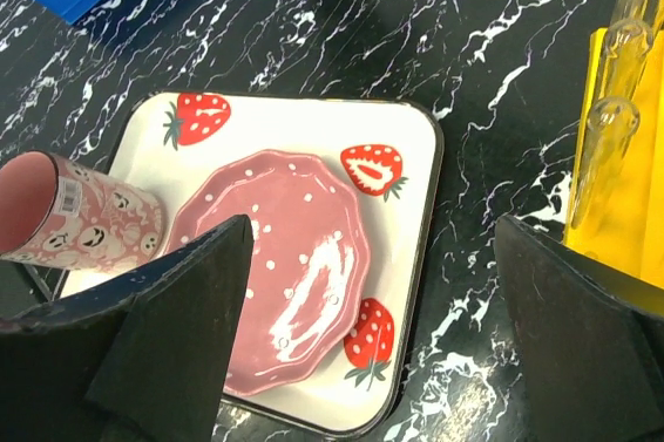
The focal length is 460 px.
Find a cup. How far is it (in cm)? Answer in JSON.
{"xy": [66, 216], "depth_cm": 34.4}
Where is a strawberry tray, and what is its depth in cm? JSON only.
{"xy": [381, 148], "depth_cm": 39.9}
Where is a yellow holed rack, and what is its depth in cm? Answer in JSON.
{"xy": [645, 237], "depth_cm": 23.6}
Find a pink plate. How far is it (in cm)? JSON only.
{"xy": [311, 253], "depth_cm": 37.5}
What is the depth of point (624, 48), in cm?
17.6
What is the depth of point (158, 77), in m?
0.526
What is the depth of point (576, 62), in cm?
37.7
